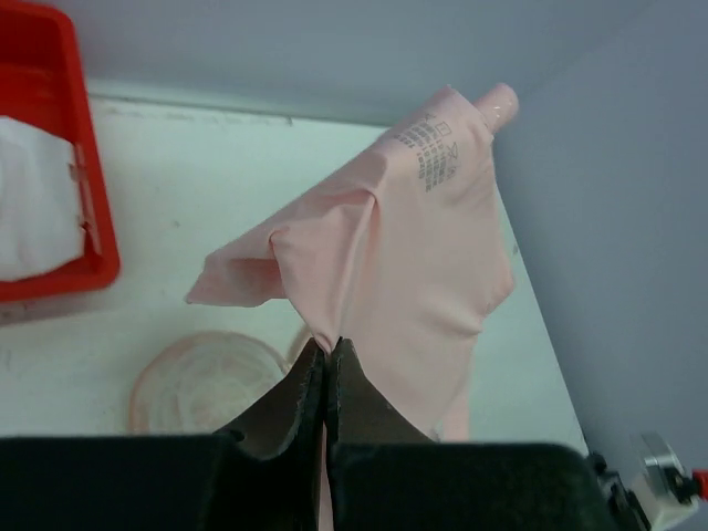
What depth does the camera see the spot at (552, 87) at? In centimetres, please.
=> around 81.6 centimetres
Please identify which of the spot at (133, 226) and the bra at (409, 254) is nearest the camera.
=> the bra at (409, 254)
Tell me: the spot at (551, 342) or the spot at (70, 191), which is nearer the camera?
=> the spot at (70, 191)
